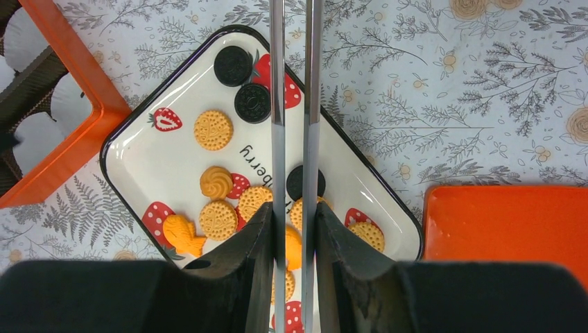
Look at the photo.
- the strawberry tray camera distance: 39 centimeters
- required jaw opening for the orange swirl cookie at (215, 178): 4 centimeters
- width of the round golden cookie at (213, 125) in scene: 5 centimeters
